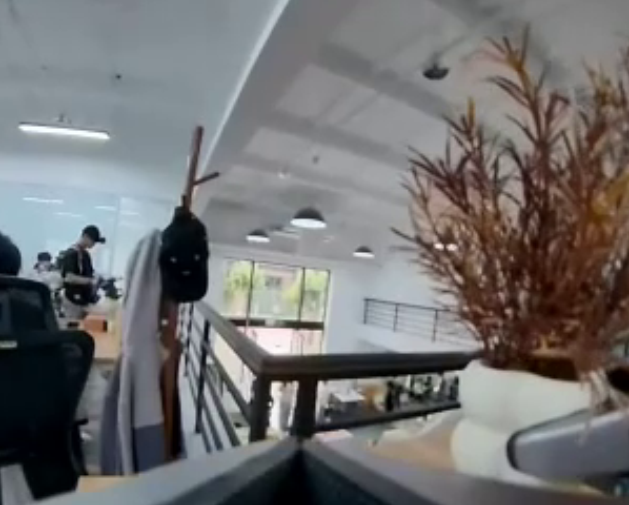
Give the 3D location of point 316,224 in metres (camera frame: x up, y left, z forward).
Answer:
(0.386, -0.032, 4.297)

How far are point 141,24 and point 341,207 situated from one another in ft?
16.43

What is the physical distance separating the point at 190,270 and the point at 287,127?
12.680 feet

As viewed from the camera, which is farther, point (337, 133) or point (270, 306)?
point (270, 306)

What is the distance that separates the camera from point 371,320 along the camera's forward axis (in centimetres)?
677.7

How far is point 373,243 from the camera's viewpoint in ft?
23.64

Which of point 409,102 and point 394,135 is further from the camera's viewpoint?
point 394,135

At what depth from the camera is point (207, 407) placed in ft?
5.29

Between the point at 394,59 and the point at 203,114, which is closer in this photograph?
the point at 394,59

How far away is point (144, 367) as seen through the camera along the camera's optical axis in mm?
810

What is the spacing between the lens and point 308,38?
107.6cm

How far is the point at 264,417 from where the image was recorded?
0.82 m

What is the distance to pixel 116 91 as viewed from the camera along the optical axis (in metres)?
3.51

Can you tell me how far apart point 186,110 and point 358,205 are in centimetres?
389.8

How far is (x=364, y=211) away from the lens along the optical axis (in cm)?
690.0

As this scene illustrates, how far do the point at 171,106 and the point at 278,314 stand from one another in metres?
4.56

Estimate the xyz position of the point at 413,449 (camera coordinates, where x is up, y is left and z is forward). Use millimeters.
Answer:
(-605, -322, 867)
